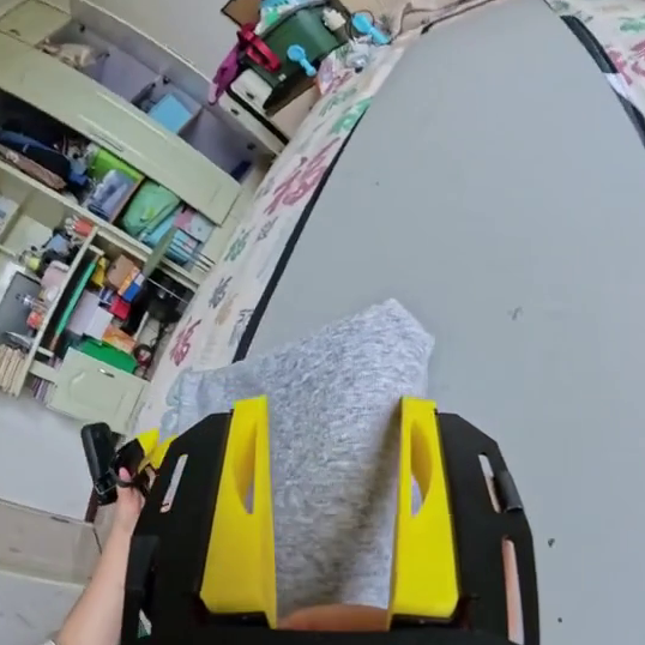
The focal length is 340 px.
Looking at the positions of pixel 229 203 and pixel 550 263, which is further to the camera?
pixel 229 203

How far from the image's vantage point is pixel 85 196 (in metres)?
2.606

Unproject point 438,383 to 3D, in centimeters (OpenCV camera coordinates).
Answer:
(10.0, 4.9, 28.1)

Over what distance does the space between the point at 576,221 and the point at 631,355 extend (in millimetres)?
146

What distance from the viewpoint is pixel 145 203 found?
2874 mm

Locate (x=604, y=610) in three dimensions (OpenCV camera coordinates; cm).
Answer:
(17.4, 15.8, 10.7)

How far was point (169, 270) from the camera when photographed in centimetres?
293.2

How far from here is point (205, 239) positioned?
128.63 inches

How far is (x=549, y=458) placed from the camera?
18.6 centimetres

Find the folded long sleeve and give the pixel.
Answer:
(332, 422)

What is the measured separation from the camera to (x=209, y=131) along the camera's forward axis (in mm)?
3185

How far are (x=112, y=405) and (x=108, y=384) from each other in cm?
20.2

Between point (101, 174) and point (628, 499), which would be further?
point (101, 174)

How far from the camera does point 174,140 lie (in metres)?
2.877

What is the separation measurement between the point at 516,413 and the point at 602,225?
19.5 centimetres

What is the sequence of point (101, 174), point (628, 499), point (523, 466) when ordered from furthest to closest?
point (101, 174), point (523, 466), point (628, 499)

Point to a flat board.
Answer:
[525,233]

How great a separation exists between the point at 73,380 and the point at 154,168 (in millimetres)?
1963

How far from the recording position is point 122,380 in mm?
2812
